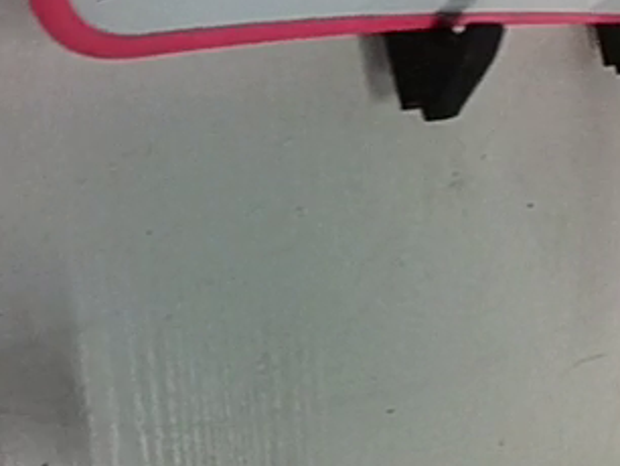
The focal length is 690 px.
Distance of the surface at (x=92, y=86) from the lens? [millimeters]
136 millimeters.
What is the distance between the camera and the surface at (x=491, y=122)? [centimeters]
23.3 centimeters.
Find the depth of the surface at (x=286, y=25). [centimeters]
13.5 centimeters.
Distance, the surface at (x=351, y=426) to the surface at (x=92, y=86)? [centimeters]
11.6 centimeters.
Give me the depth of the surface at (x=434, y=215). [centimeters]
21.3 centimeters.
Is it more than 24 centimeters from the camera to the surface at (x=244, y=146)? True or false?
False.
